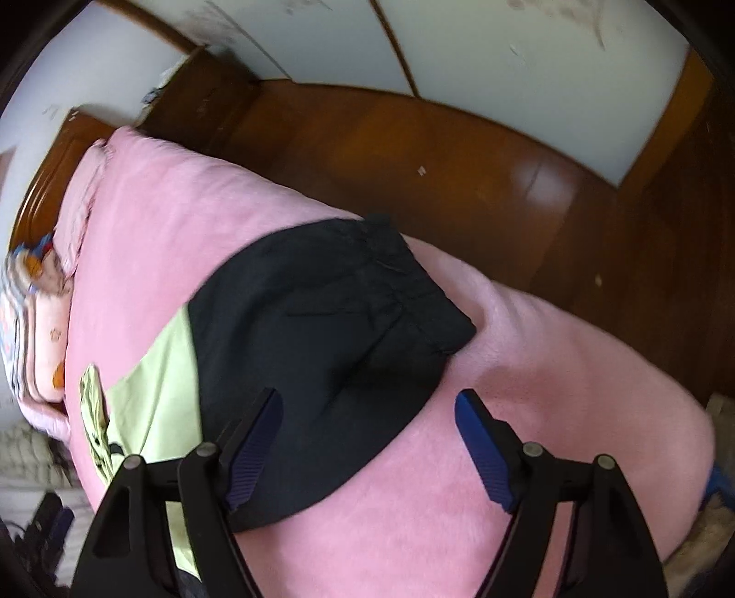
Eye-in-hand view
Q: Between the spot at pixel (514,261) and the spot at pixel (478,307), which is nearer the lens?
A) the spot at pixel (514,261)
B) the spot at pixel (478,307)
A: B) the spot at pixel (478,307)
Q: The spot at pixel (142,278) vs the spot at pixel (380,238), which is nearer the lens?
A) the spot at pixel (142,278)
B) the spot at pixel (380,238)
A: B) the spot at pixel (380,238)
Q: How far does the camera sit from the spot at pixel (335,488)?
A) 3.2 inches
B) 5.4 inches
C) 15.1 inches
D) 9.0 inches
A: B) 5.4 inches
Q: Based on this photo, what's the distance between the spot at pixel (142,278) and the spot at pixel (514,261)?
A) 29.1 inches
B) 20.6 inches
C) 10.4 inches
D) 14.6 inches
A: A) 29.1 inches
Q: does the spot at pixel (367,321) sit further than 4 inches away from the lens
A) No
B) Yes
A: B) Yes
